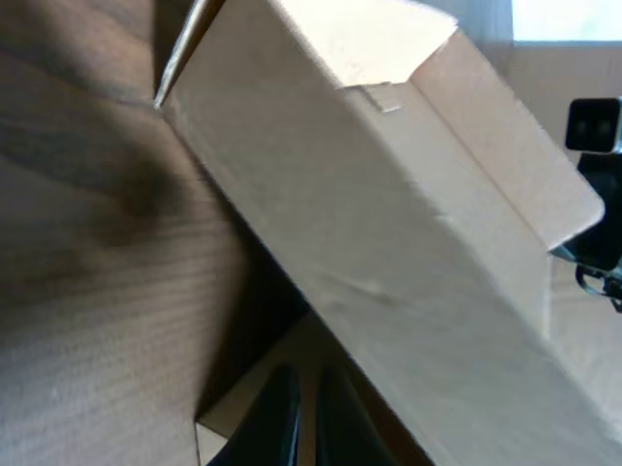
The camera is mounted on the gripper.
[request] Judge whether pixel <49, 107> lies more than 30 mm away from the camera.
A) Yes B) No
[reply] A
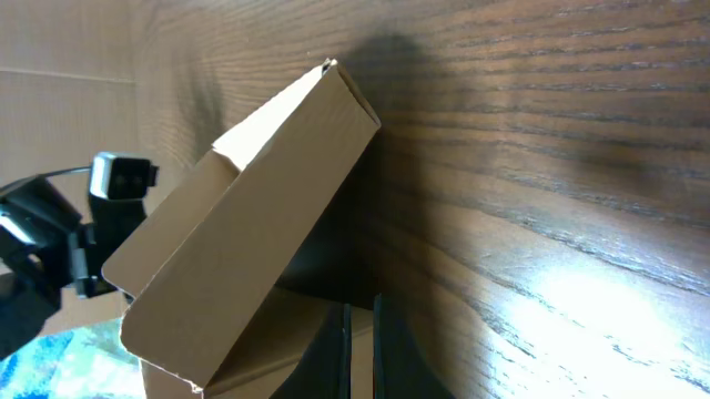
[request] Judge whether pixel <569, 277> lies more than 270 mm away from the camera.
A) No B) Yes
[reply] A
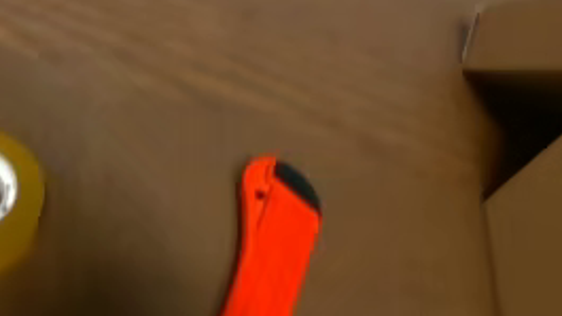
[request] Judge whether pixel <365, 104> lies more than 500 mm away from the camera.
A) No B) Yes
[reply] A
